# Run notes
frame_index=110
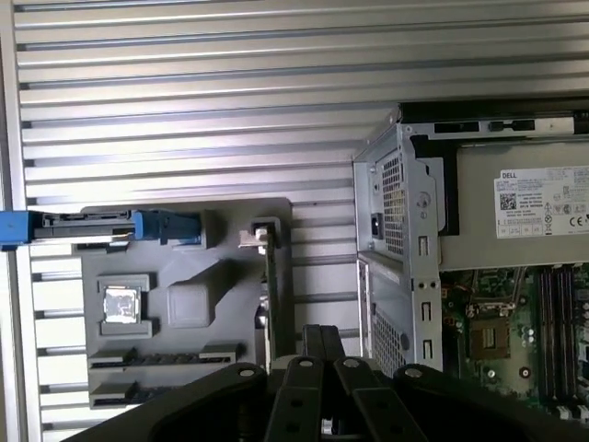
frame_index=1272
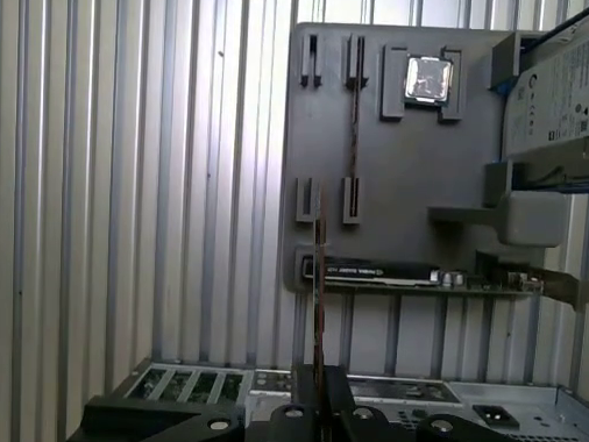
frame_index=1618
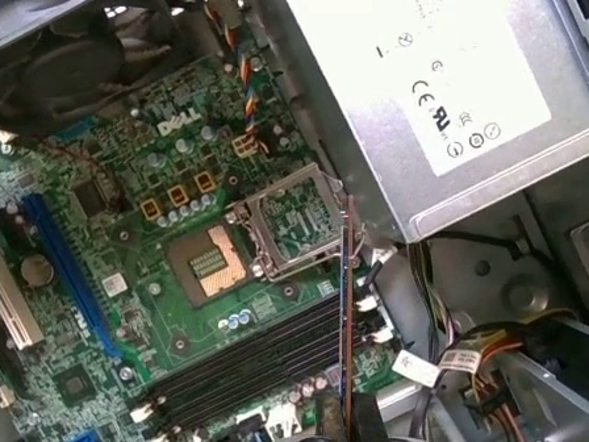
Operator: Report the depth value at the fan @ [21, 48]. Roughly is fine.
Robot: 187 mm
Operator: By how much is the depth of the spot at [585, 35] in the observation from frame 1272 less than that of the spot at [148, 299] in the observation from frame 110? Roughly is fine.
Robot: 96 mm
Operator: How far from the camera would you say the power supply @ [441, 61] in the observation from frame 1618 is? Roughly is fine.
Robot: 170 mm
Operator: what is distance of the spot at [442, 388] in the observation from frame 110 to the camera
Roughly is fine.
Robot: 98 mm
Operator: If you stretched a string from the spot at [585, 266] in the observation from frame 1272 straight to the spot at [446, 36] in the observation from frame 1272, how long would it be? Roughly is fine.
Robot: 224 mm
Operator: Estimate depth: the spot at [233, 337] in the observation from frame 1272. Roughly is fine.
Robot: 378 mm
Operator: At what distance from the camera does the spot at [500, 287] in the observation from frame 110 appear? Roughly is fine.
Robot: 369 mm
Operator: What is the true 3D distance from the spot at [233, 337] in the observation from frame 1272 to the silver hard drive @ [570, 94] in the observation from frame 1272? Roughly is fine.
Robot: 295 mm
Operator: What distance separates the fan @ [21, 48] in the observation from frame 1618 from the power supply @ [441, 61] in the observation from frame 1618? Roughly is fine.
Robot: 145 mm
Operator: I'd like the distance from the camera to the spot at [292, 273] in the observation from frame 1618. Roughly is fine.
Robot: 305 mm
